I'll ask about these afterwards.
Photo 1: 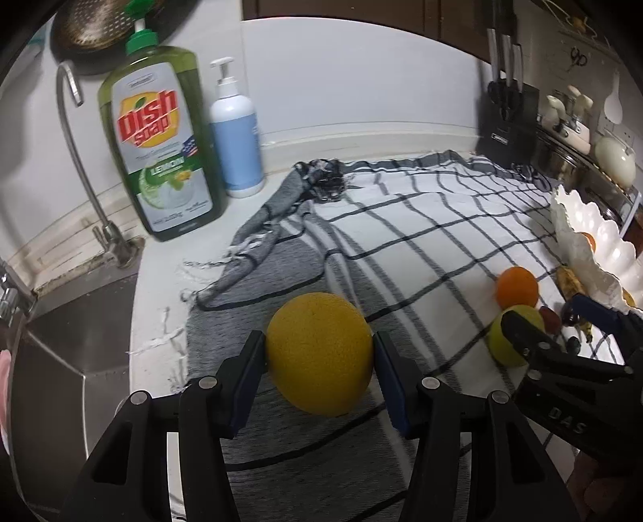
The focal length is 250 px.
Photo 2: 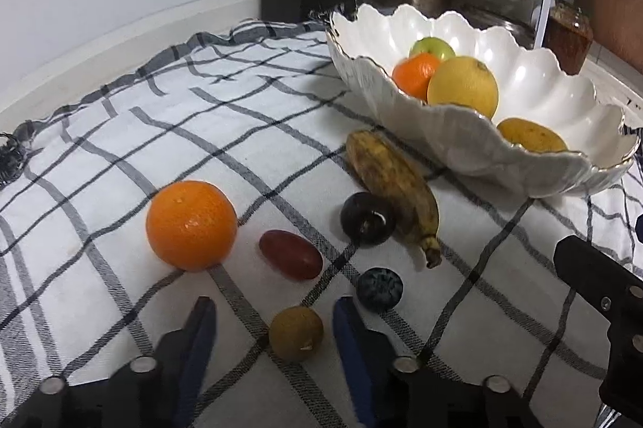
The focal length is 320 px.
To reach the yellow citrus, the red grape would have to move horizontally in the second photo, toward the right.
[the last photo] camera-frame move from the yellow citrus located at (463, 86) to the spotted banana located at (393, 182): 2 in to the left, 3 in down and 0 in back
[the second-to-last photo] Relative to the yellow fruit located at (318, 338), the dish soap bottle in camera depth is farther.
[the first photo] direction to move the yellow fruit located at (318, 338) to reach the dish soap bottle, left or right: left
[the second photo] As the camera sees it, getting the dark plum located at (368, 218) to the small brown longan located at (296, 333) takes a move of 1 in to the left, 2 in down and 1 in back.
